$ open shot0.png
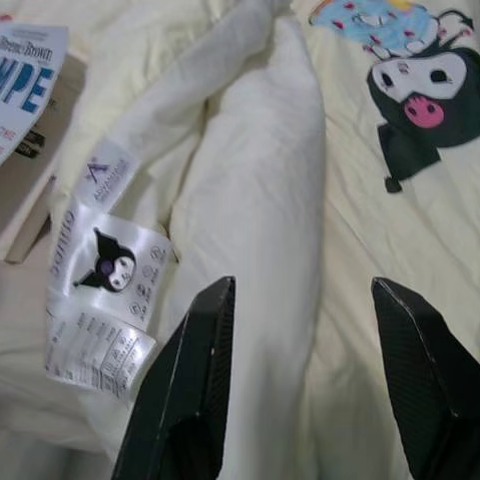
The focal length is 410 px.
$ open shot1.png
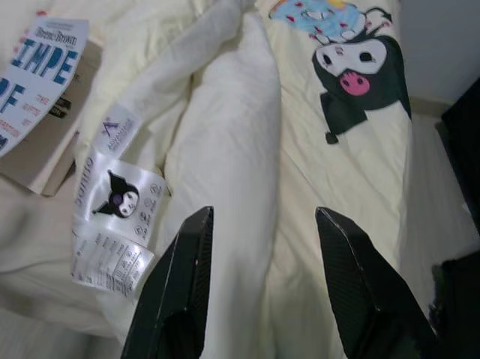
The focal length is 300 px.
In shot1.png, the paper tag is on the left.
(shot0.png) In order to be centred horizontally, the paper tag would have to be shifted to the right.
